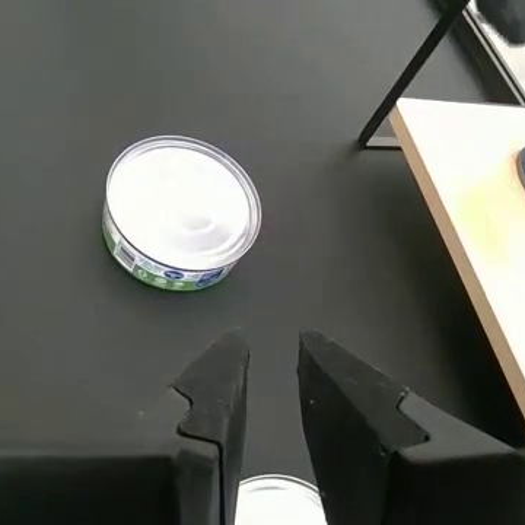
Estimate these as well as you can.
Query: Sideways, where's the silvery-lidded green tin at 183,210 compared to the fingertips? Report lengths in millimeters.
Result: Left 38 mm.
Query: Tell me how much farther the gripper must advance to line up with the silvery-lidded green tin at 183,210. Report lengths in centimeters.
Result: 14.9 cm.
